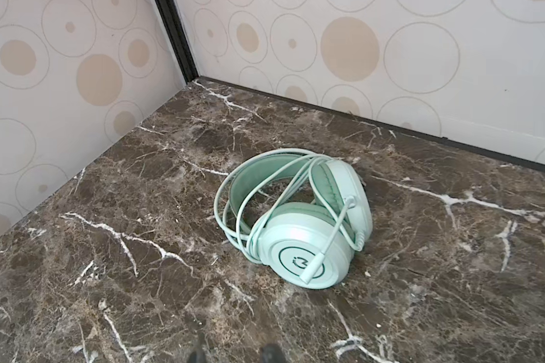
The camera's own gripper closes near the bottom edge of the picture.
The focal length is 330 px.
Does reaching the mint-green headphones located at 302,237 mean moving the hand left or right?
right
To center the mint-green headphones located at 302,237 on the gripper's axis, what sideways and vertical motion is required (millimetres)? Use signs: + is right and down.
[72, 117]
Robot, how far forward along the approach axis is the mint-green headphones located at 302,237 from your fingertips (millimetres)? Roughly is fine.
211
